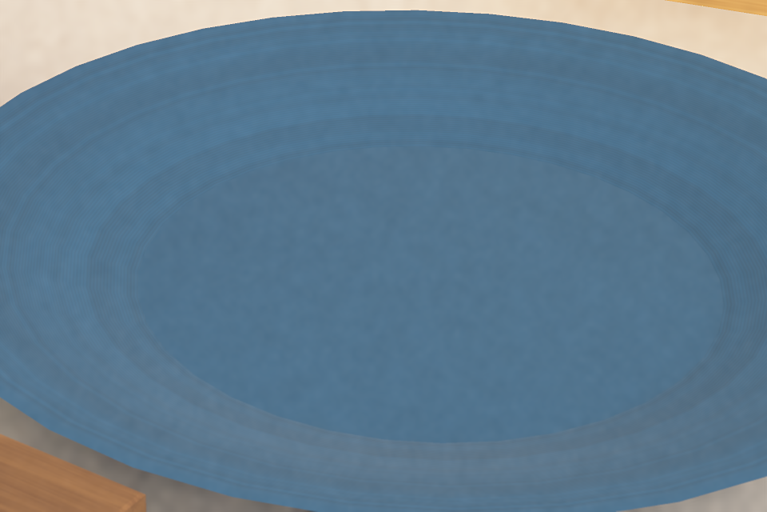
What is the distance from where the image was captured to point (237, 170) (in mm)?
517

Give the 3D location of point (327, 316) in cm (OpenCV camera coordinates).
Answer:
(-1.3, 1.4, 45.6)

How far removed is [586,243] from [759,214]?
0.145ft

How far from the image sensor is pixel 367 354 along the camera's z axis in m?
0.44

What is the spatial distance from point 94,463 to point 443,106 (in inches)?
6.89

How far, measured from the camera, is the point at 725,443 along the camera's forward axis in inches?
15.55

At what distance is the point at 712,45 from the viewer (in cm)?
60.8

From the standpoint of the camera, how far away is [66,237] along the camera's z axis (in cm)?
47.3

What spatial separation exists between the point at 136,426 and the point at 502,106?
7.32 inches

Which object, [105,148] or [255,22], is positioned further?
[255,22]

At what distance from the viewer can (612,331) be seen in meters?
0.45

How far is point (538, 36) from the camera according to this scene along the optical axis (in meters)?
0.56

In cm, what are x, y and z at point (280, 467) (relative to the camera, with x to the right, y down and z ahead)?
(-2.0, 4.1, 38.6)

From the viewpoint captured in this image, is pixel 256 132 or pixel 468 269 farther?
pixel 256 132

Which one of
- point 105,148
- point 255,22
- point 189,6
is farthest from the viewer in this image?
point 189,6

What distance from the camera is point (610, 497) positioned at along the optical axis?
1.214 feet

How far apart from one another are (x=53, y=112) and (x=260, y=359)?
11.0cm
